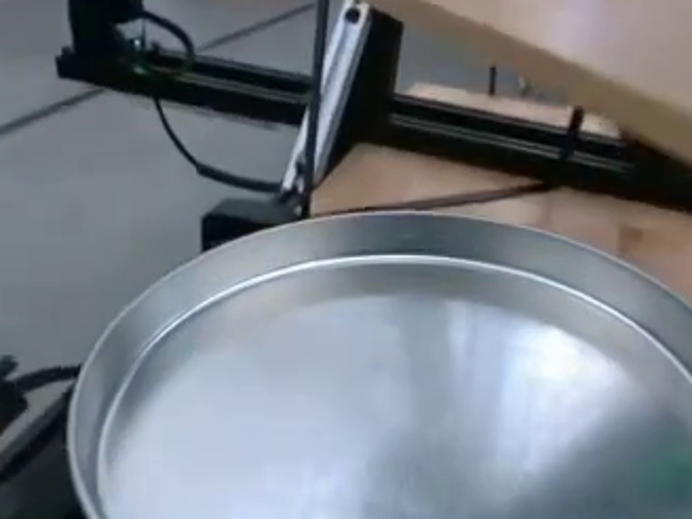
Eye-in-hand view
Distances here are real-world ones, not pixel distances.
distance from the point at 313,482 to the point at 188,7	4.747 m
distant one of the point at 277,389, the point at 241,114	the point at 241,114
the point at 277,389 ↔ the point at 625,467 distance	0.044 m
